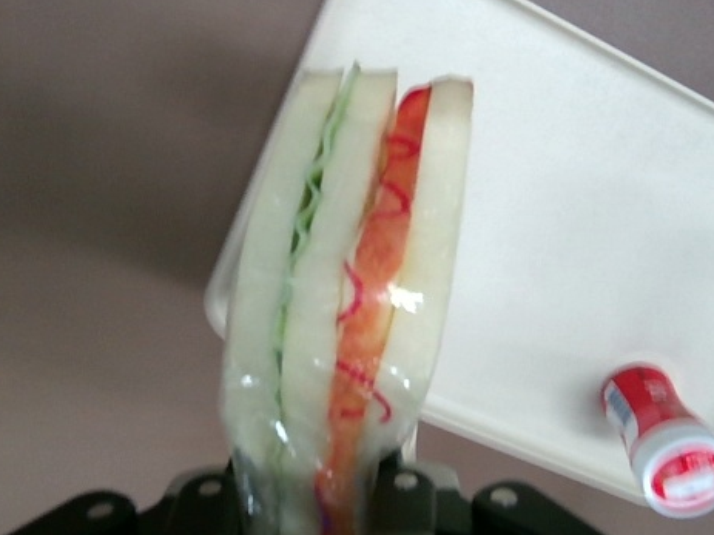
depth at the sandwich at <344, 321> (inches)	5.4
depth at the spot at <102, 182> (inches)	14.8
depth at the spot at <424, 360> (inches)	5.4
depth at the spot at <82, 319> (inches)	16.4
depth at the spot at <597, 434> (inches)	16.9
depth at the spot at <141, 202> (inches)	15.0
